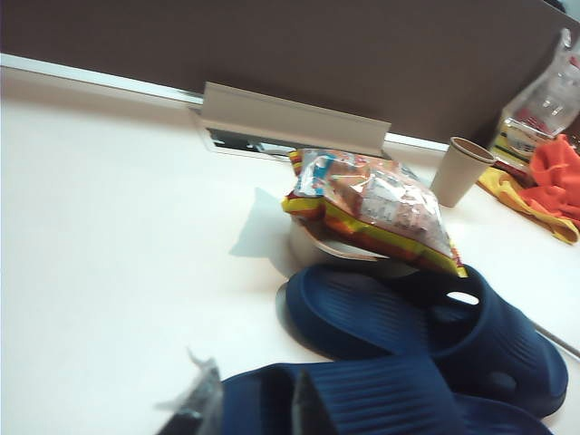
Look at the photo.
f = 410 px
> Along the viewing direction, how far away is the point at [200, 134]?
roughly 58.4 centimeters
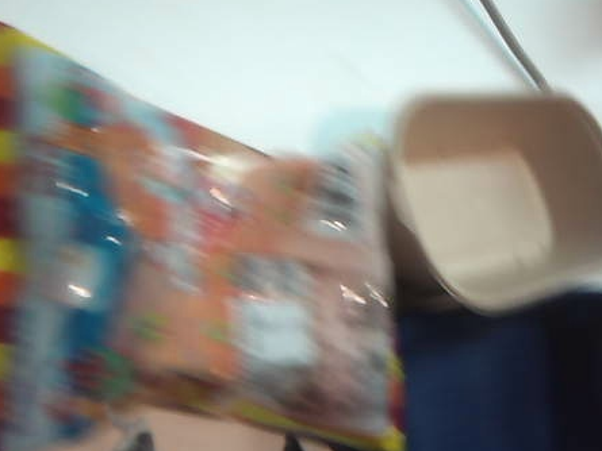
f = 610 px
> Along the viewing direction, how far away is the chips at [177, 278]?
roughly 19.2 centimeters
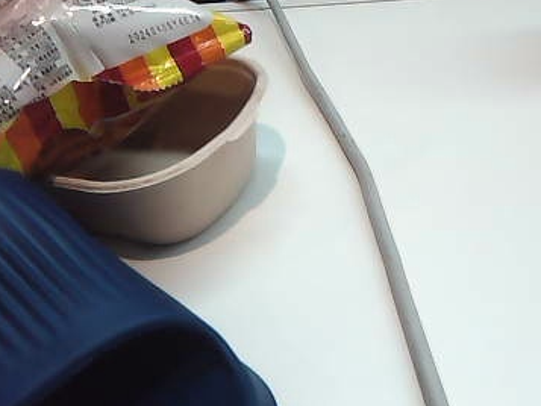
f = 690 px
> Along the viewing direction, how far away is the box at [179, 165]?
roughly 28.7 centimeters
